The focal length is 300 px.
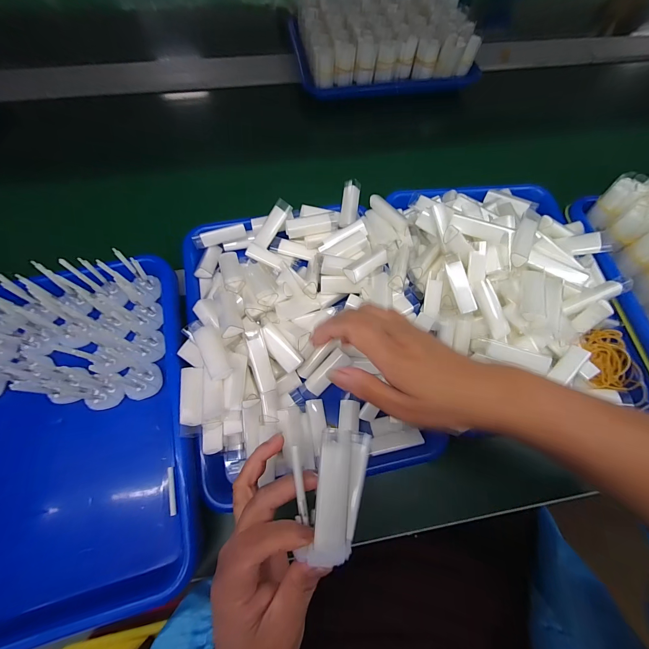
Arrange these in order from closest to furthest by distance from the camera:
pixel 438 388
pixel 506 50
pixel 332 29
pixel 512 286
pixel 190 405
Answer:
1. pixel 438 388
2. pixel 190 405
3. pixel 512 286
4. pixel 332 29
5. pixel 506 50

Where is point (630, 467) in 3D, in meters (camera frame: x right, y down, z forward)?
(0.192, 0.090, 0.189)

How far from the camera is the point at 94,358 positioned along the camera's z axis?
0.961 ft

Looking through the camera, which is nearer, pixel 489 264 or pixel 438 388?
pixel 438 388

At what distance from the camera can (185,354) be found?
30.8 cm

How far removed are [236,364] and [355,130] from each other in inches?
24.41

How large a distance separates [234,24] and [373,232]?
7.519 feet

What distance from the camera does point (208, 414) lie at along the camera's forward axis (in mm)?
270

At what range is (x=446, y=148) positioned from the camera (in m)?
0.69

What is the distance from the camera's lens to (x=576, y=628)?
0.23m

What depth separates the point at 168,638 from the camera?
0.21 m

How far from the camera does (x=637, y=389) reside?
1.075 feet

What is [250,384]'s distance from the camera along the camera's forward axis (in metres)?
0.30

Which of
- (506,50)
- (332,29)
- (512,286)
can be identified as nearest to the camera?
(512,286)

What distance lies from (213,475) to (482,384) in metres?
0.25

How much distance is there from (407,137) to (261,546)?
77.0 cm

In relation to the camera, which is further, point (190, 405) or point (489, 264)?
point (489, 264)

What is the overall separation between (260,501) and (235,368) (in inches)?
5.30

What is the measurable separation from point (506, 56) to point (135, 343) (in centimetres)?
84.7

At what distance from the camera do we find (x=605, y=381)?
0.33m

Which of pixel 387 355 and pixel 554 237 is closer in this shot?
pixel 387 355

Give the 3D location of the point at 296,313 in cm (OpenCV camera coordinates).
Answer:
(-3.2, -1.2, 33.8)

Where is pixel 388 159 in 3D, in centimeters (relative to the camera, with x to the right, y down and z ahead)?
(15.0, -38.6, 70.6)
